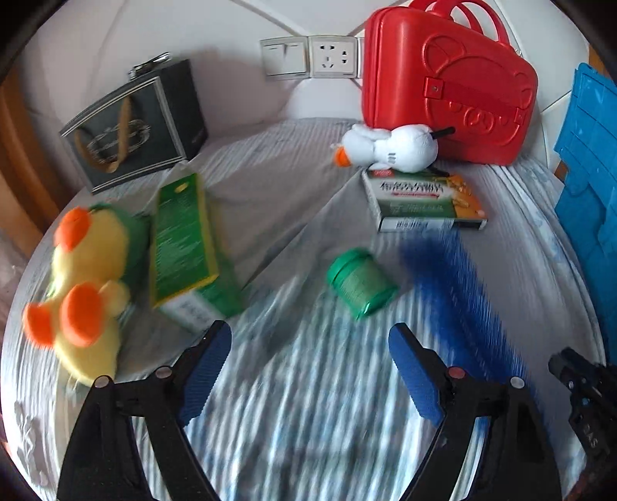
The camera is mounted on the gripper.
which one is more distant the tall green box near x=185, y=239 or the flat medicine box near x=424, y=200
The flat medicine box
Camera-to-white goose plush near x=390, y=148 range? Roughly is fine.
0.23 meters
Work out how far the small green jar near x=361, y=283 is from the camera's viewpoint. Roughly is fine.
0.16 meters
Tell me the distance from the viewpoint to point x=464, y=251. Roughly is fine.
0.21 meters
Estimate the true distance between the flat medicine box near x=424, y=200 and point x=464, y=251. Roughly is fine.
0.07 meters
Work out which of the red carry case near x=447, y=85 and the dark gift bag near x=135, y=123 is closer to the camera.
The red carry case
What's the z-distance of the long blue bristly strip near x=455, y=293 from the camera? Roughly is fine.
0.18 meters
